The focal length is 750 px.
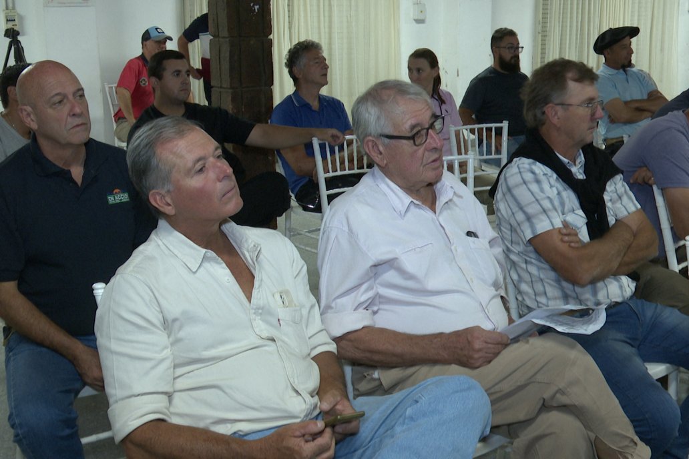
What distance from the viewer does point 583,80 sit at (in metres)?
2.27

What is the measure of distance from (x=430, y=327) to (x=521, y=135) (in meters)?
3.63

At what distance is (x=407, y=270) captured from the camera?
1825 mm

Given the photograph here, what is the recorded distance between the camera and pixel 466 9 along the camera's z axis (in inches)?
302

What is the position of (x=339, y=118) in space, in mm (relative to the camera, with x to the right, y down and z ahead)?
(-29, -633, 4277)

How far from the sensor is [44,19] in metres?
6.25

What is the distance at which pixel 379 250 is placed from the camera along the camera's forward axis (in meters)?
1.82

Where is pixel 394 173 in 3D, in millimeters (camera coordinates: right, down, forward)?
(132, -147, 1962)

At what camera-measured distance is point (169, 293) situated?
4.84ft

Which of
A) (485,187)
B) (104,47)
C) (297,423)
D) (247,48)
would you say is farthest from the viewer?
(104,47)

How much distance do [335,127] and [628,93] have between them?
2.15m

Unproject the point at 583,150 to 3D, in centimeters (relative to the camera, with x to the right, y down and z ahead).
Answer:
(75, -25, 234)

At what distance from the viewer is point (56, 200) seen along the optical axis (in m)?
2.01

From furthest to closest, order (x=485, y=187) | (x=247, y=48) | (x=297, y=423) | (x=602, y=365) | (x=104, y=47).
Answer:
(x=104, y=47)
(x=485, y=187)
(x=247, y=48)
(x=602, y=365)
(x=297, y=423)

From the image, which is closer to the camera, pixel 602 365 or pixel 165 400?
pixel 165 400

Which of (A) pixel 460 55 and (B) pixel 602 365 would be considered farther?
(A) pixel 460 55

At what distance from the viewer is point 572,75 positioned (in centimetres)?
227

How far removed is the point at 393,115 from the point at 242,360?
0.78 meters

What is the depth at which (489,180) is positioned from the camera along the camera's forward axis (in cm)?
456

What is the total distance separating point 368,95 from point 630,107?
3480 millimetres

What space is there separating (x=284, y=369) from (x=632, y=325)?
109 cm

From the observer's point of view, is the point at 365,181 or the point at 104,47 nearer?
the point at 365,181

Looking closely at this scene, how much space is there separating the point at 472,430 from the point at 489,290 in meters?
0.51
